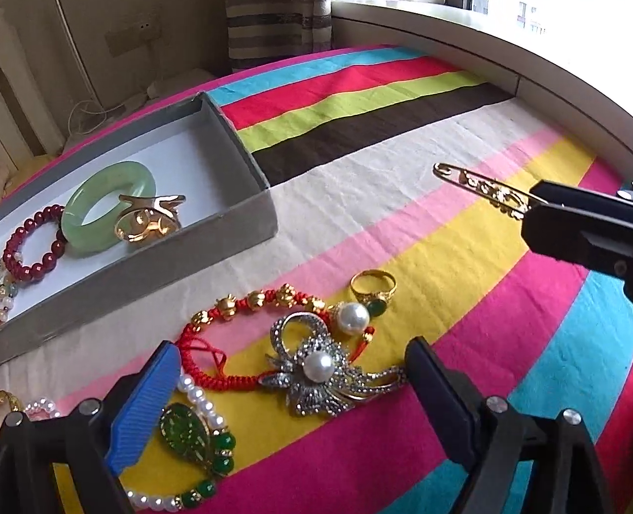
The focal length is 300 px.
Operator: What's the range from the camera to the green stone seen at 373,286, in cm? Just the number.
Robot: 14.0
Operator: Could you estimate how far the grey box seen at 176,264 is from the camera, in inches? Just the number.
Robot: 5.4
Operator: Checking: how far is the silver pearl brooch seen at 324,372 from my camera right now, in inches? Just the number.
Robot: 4.2
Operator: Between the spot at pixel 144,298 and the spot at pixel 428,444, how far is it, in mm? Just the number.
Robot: 150
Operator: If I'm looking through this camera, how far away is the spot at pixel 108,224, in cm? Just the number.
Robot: 15.2
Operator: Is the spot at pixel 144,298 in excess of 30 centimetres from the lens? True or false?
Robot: false
